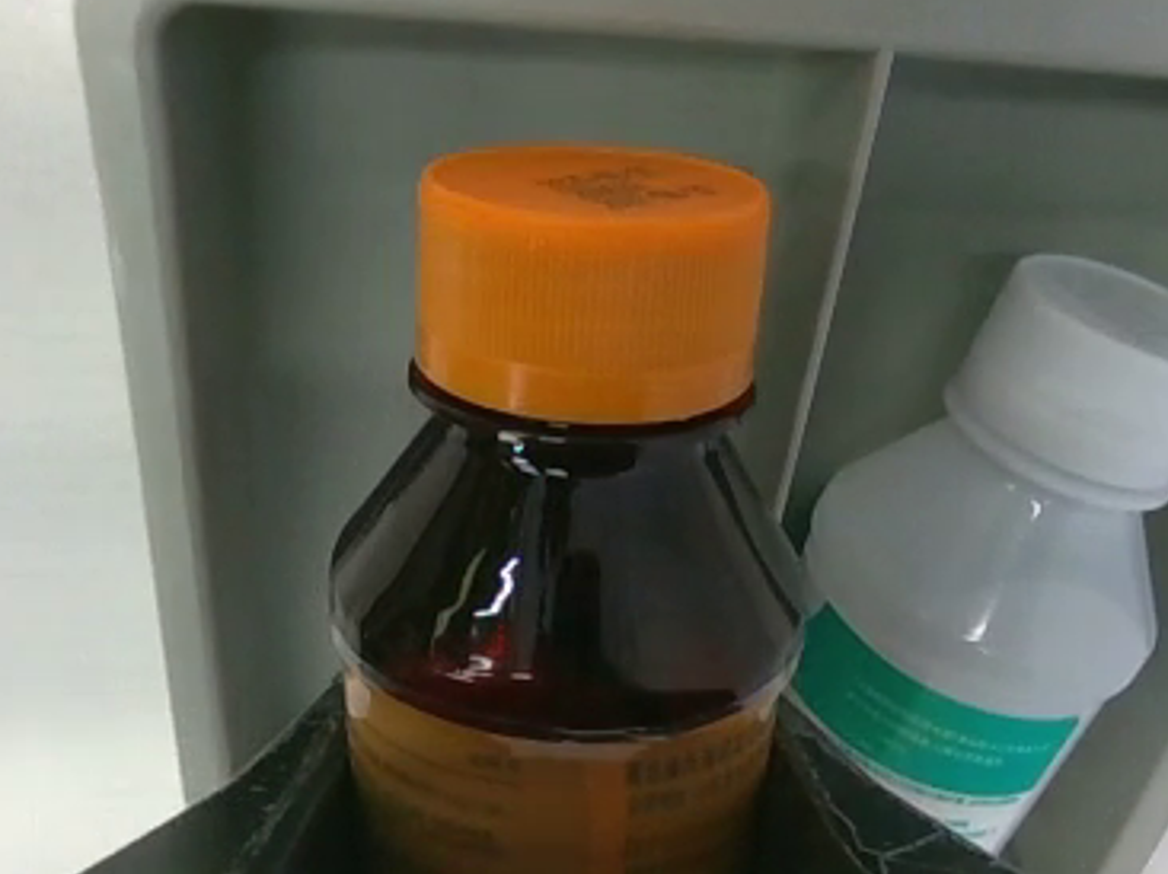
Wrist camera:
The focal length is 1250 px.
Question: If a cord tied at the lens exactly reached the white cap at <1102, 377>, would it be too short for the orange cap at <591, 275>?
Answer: no

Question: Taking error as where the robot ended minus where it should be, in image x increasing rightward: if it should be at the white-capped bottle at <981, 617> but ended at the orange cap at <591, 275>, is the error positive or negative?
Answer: negative

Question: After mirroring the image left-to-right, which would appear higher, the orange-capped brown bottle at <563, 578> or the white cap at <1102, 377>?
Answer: the white cap

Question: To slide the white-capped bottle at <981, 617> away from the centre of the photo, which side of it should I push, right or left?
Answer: left

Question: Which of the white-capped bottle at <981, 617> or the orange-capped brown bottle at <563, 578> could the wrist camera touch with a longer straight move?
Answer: the white-capped bottle

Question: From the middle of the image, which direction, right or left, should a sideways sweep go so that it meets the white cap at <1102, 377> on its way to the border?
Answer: right

